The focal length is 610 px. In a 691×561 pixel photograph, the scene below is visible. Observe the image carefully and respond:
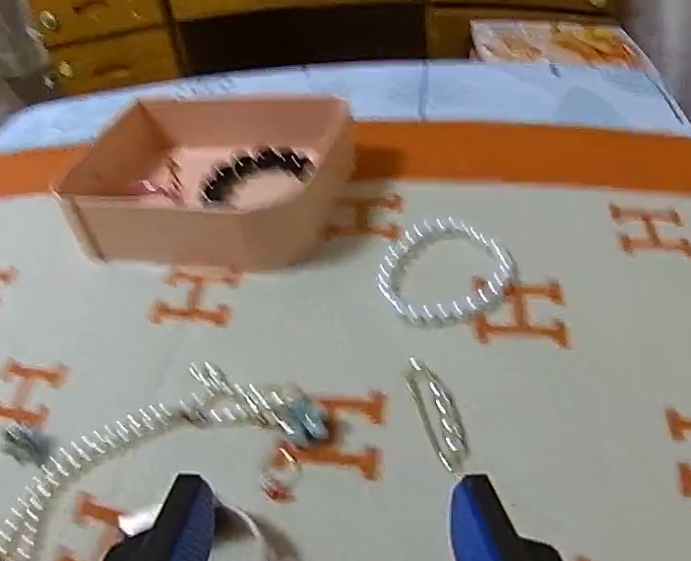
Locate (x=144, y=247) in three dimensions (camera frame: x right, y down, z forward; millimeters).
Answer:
(-120, -21, 348)

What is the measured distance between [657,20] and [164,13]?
89.7 centimetres

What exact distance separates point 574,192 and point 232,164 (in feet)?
0.737

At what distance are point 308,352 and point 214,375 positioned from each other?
0.048 m

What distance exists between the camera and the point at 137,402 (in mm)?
280

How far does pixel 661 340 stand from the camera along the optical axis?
268mm

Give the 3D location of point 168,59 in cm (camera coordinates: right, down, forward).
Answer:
(-35.9, -46.1, 115.1)

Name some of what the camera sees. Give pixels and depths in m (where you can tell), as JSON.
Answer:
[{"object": "black beaded bracelet", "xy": [251, 166]}, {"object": "silver clip", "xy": [438, 414], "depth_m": 0.255}, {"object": "pink open box", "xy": [212, 225], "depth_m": 0.319}, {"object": "silver chain necklace", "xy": [94, 452]}, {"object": "pearl bracelet", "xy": [448, 272]}]

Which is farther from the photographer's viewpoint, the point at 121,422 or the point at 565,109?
the point at 565,109

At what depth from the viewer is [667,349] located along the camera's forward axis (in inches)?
10.36

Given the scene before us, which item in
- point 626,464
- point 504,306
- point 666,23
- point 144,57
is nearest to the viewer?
point 626,464

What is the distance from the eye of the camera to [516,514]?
0.217m

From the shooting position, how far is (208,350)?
29.9cm

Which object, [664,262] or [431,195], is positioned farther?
[431,195]

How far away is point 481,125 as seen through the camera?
427mm

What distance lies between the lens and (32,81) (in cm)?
124.8

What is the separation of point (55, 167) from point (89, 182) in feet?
0.400

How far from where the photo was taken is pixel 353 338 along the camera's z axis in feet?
0.964
